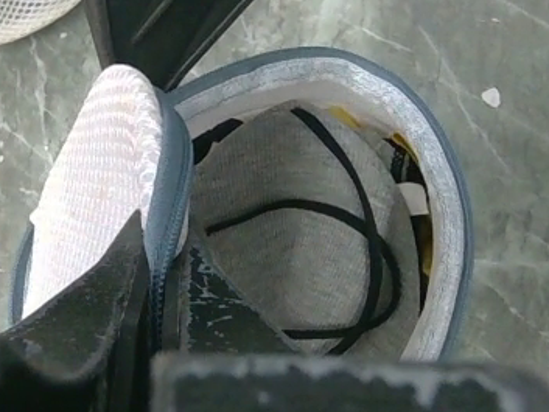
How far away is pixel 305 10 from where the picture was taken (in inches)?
15.55

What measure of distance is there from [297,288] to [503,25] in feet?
0.631

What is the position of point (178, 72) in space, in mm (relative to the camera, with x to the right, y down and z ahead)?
(-35, -49, 239)

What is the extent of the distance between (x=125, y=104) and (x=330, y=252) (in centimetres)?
12.9

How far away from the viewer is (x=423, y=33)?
37.4cm

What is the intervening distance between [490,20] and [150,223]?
0.966 ft

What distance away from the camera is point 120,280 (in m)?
0.100

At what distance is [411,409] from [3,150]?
0.443 metres

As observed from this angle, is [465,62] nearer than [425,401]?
No

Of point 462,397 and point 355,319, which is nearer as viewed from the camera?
point 462,397

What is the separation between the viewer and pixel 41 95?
433mm

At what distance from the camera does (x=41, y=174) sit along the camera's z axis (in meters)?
0.422

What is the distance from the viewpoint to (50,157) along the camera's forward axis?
422 millimetres

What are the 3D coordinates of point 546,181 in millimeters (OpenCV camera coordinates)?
(132, -13, 346)

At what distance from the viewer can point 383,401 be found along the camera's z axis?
0.034 meters

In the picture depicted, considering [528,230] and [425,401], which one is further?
[528,230]

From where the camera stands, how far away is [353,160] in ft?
0.849

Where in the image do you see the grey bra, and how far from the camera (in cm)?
(285, 255), 27.3 cm
